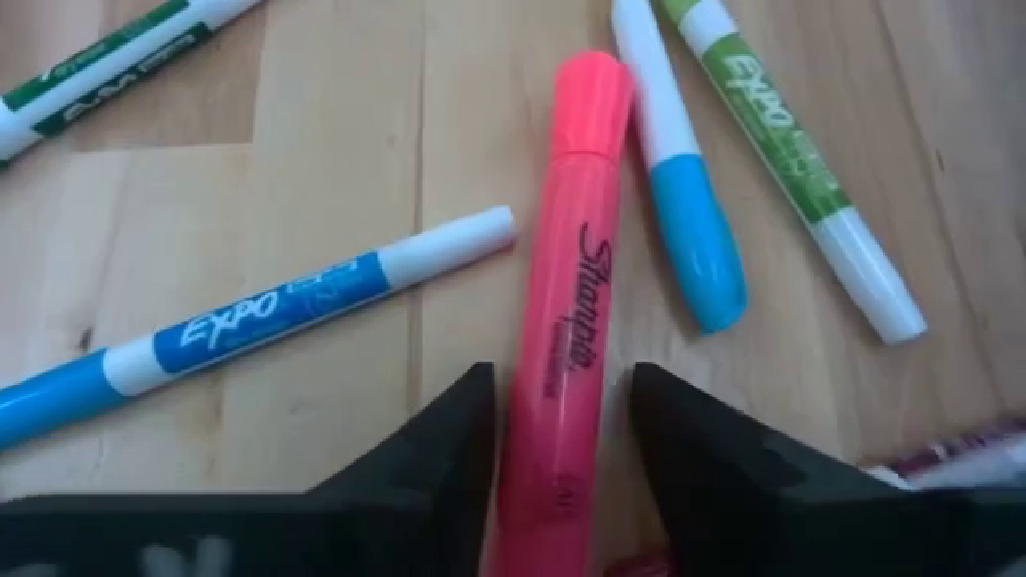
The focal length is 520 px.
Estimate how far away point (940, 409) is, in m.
0.108
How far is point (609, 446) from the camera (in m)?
0.108
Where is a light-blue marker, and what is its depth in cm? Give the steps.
Pixel: (90, 385)
Opposite edges: (243, 301), (261, 345)
Apparent span = √((261 − 243)² + (345 − 301)²) = 48 px
Actual span ≈ 1.0 cm
Depth = focal length × actual span / apparent span = 520 × 1.0 / 48 = 10.8 cm
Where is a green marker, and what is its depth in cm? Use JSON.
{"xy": [863, 270], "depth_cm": 10.8}
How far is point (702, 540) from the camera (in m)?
0.075
